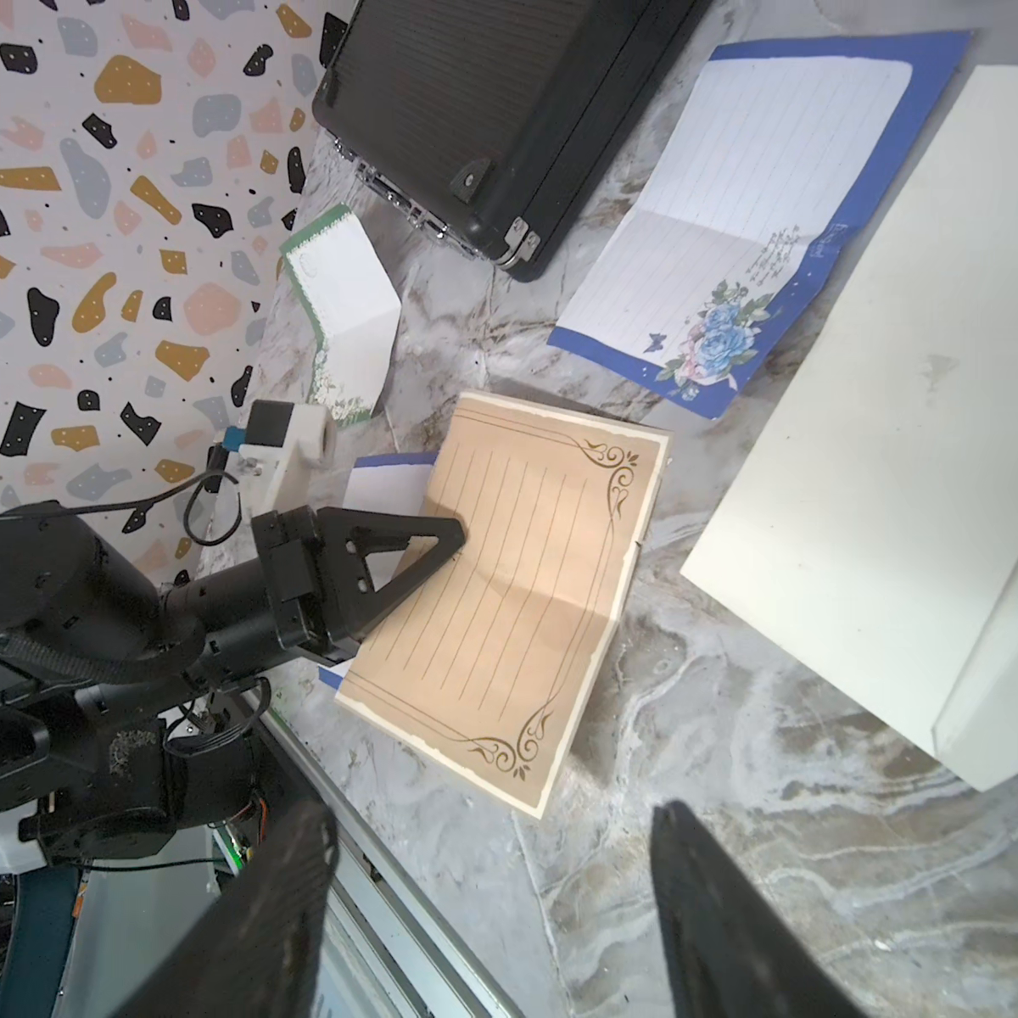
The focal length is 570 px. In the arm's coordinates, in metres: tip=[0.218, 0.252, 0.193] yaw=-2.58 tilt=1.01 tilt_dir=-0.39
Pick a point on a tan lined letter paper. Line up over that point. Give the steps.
Tan lined letter paper: at (511, 599)
Spot straight below the gripper: (807, 755)
Error right in the image ≈ -0.131 m
Error up in the image ≈ 0.066 m
Image right, in the arm's axes = (cos(yaw), sin(yaw)) = (cos(-2.58), sin(-2.58)) = (-0.846, -0.533)
Image up, in the arm's axes = (-sin(yaw), cos(yaw)) = (0.533, -0.846)
Move = error right × image right + error up × image up = -0.131 × (-0.846, -0.533) + 0.066 × (0.533, -0.846) = (0.146, 0.014) m
Goal = tip + move = (0.218, 0.252) + (0.146, 0.014) = (0.364, 0.266) m
Length of the move = √(0.146² + 0.014²) = 0.147 m
Lined up before moving (within 0.02 m)? 0.147 ≥ 0.02, so no
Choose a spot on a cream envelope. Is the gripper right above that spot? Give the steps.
Cream envelope: at (967, 395)
Spot straight below the gripper: (807, 755)
Error right in the image ≈ 0.070 m
Error up in the image ≈ 0.118 m
Image right, in the arm's axes = (cos(yaw), sin(yaw)) = (cos(-2.58), sin(-2.58)) = (-0.846, -0.533)
Image up, in the arm's axes = (-sin(yaw), cos(yaw)) = (0.533, -0.846)
Move = error right × image right + error up × image up = 0.070 × (-0.846, -0.533) + 0.118 × (0.533, -0.846) = (0.004, -0.137) m
Goal = tip + move = (0.218, 0.252) + (0.004, -0.137) = (0.222, 0.115) m
Length of the move = √(0.004² + (-0.137)²) = 0.137 m
Lined up (within 0.02 m)? 0.137 ≥ 0.02, so no
